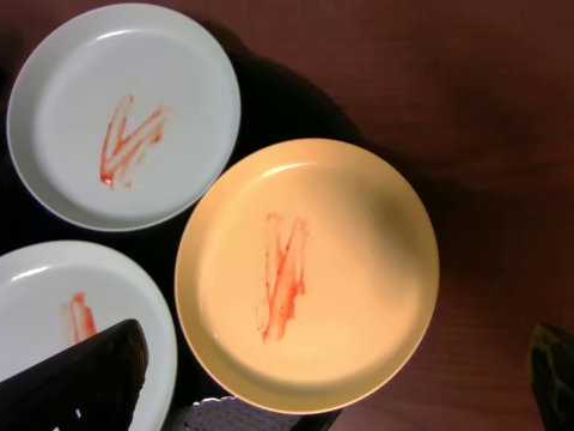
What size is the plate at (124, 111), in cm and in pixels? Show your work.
Actual size: about 18.3 cm
Edge pixels: (39, 201), (207, 32)
Size in pixels = sqrt((207 - 39)^2 + (201 - 32)^2) = 238 px
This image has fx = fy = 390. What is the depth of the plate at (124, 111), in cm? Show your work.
Distance = focal length * actual size / size in pixels = 390 * 18.3 / 238 = 30.0 cm
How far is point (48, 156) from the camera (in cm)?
30.8
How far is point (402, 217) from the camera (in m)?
0.263
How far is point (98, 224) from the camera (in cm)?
29.4
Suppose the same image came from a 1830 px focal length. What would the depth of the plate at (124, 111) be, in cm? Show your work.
Distance = focal length * actual size / size in pixels = 1830 * 18.3 / 238 = 140.7 cm
